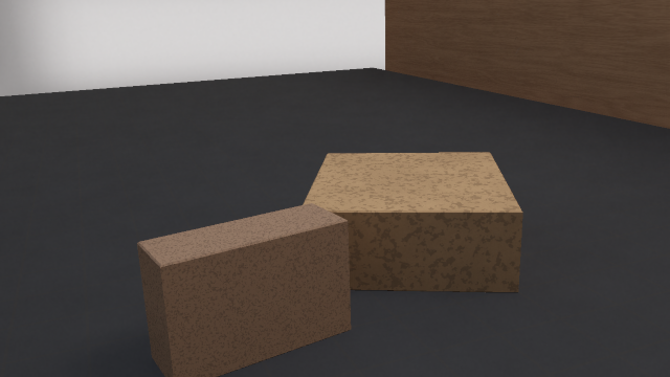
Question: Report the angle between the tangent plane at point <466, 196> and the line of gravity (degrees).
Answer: about 90 deg

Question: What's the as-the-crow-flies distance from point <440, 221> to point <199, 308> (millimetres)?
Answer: about 149 mm

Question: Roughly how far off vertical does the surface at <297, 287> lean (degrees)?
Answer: about 0 deg

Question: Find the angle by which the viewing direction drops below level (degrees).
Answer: about 17 deg

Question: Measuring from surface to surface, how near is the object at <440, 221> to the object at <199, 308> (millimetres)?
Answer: about 20 mm

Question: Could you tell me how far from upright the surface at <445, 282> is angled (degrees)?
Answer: about 0 deg

